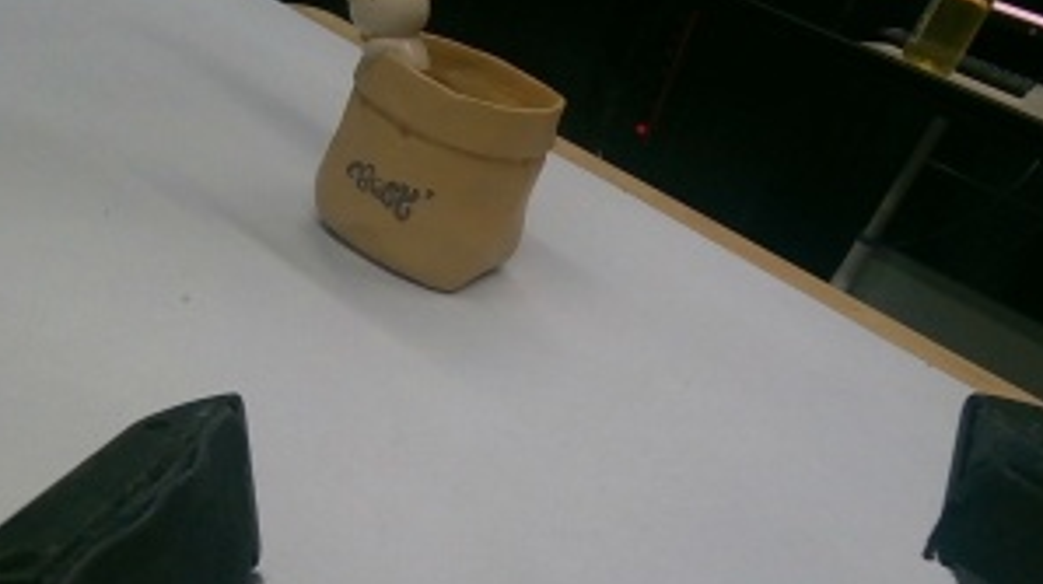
The camera is separated from the tan sack-shaped pot by 10.5 inches.
Side to side, the width of the tan sack-shaped pot is about 2.9 inches.
